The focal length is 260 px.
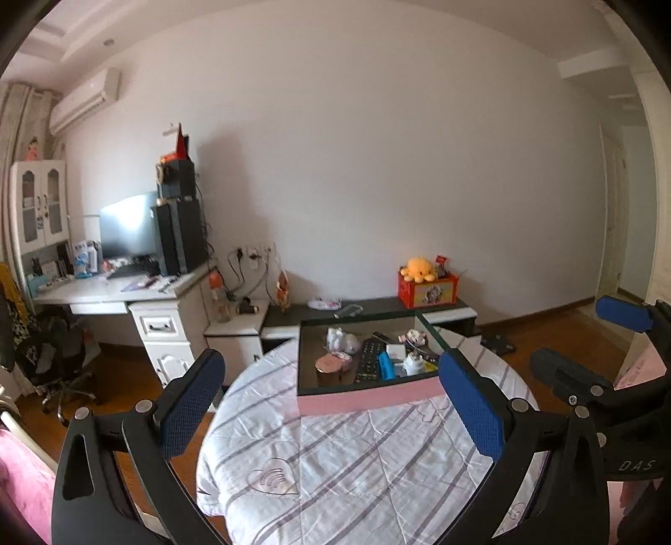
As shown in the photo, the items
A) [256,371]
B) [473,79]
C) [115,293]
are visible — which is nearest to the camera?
[256,371]

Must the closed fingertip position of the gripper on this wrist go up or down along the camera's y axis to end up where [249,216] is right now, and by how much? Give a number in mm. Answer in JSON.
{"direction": "up", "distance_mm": 370}

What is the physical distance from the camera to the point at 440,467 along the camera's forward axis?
9.57 inches

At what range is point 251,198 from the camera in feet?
4.47

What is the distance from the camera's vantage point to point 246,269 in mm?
1459

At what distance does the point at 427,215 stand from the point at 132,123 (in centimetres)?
208.0

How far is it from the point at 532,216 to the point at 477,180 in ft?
2.05

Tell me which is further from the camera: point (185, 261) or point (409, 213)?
point (409, 213)

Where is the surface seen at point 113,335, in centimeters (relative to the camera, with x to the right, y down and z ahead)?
(-180.7, 50.1, 155.7)

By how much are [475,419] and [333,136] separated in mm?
1486

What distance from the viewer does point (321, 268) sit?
1.50 metres

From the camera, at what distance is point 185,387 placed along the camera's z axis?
76 mm

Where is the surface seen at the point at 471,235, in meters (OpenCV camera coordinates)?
(0.938, -0.264, 1.511)

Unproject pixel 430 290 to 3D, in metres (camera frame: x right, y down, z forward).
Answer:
(0.562, 0.081, 1.365)

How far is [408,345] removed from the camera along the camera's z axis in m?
0.50

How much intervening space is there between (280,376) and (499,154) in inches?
73.95

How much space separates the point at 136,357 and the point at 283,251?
1459mm

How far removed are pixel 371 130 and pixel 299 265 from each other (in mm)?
896

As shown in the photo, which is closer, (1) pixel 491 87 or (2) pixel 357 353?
(2) pixel 357 353

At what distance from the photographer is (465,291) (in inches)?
63.84

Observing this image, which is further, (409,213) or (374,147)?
(409,213)

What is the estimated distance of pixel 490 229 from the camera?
4.950 feet

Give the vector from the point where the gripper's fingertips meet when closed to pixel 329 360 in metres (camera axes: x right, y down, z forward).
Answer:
(0.001, 0.109, 0.291)

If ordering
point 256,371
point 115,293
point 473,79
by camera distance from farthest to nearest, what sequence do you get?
point 473,79
point 115,293
point 256,371

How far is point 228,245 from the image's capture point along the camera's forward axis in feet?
4.68

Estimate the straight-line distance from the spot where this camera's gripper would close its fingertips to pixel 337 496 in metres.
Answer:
0.24

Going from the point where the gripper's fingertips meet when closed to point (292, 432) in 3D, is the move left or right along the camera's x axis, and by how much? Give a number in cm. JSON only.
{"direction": "left", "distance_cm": 5.3}
